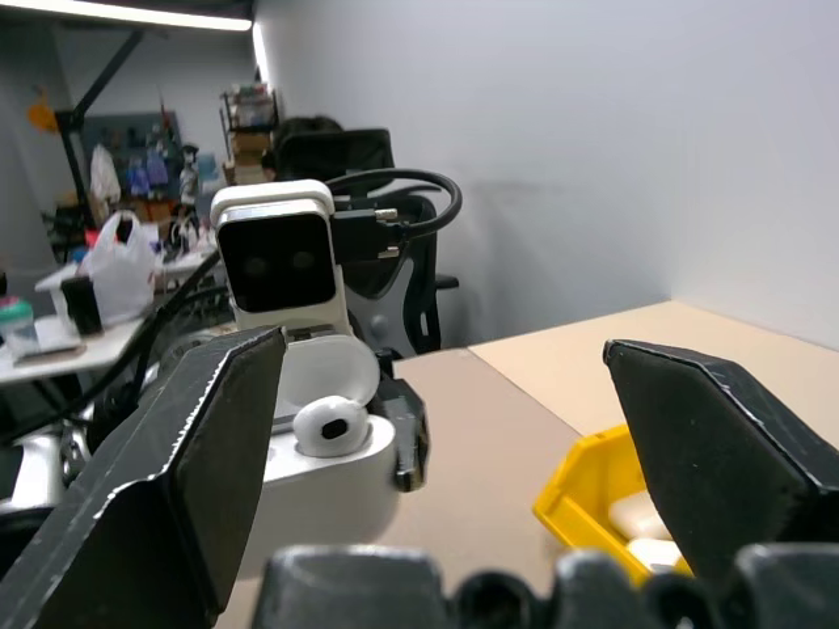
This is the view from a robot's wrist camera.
[INFO] the earbud width across (cm): 2.5
[INFO] estimated depth of the earbud (cm): 17.6
